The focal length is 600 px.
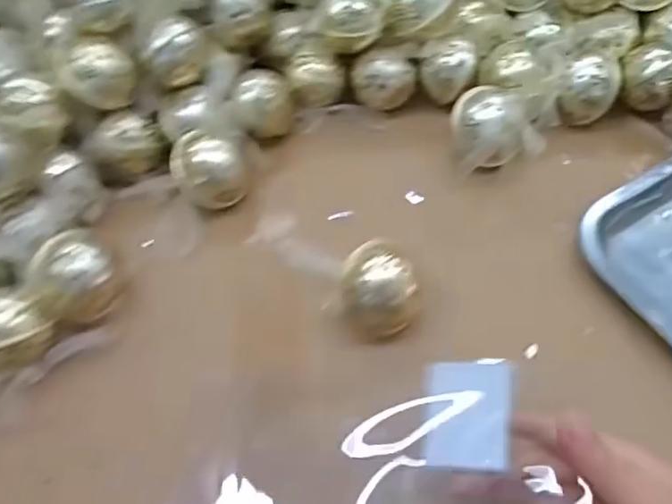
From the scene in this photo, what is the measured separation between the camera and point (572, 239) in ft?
1.397

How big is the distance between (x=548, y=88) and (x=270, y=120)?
0.738 feet

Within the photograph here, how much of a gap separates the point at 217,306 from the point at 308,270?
0.230ft

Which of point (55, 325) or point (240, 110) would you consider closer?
point (55, 325)

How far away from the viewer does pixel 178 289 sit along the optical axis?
1.419 feet

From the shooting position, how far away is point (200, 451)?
0.413 metres

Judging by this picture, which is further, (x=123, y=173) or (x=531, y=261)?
(x=123, y=173)

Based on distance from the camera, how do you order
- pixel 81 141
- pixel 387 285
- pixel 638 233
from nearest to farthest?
pixel 387 285 < pixel 638 233 < pixel 81 141

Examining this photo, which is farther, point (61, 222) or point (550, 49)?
point (550, 49)

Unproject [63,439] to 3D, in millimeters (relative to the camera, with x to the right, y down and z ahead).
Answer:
(-182, 125, 405)

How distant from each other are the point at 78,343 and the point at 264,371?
128 mm

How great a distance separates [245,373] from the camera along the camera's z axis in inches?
16.68

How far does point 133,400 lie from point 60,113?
0.225m

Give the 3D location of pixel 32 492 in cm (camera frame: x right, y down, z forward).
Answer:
(-19.6, 15.6, 39.3)

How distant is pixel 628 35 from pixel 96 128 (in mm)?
440

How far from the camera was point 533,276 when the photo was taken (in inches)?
16.67

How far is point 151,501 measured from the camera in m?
0.402

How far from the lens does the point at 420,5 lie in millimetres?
467

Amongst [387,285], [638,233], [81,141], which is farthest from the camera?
[81,141]

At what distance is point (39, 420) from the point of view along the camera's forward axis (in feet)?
1.321

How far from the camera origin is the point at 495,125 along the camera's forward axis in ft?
1.459

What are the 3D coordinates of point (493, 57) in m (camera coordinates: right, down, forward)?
(0.131, -0.161, 0.492)

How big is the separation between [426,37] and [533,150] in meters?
0.126
